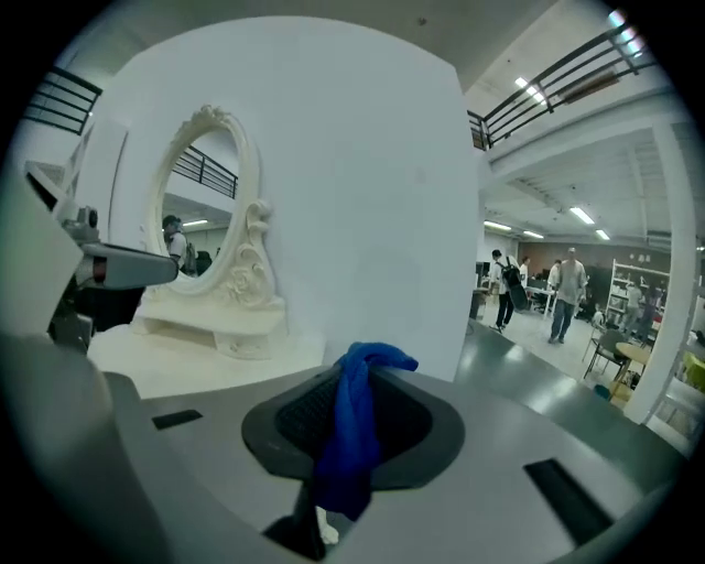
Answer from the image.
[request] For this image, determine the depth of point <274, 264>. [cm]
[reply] About 47.6 centimeters
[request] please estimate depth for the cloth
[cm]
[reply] About 7.5 centimeters
